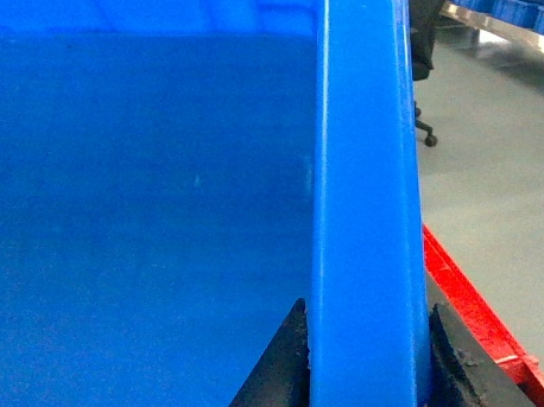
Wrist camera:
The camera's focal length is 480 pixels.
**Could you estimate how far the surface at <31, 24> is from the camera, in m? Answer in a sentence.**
The surface at <31, 24> has a depth from the camera of 0.288 meters.

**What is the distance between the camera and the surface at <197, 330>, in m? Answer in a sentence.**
The surface at <197, 330> has a depth from the camera of 0.226 meters.

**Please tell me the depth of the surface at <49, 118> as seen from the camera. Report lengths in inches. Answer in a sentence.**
Measured from the camera, the surface at <49, 118> is 11.6 inches away.

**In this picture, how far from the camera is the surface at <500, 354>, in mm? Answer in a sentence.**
The surface at <500, 354> appears at a camera distance of 349 millimeters.

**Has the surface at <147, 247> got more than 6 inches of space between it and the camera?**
Yes.

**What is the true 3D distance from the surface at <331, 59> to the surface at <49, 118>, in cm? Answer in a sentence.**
The distance of the surface at <331, 59> from the surface at <49, 118> is about 25.1 centimeters.

